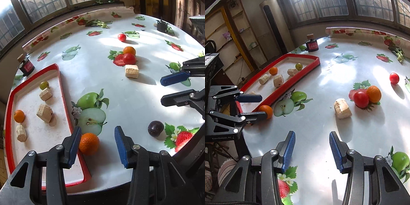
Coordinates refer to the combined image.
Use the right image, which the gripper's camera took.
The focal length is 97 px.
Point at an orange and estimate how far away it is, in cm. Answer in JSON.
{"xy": [374, 93], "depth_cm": 15.9}
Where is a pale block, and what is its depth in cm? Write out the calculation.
Pixel: (342, 108)
Edges: (339, 98), (344, 118)
Span in the image = √((344 - 339)² + (118 - 98)²) = 21 px
Actual span ≈ 3.7 cm
Depth = focal length × actual span / span in the image = 97 × 3.7 / 21 = 17.1 cm
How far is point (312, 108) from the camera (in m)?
0.208
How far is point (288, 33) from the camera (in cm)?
151.1
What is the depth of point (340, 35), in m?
0.478
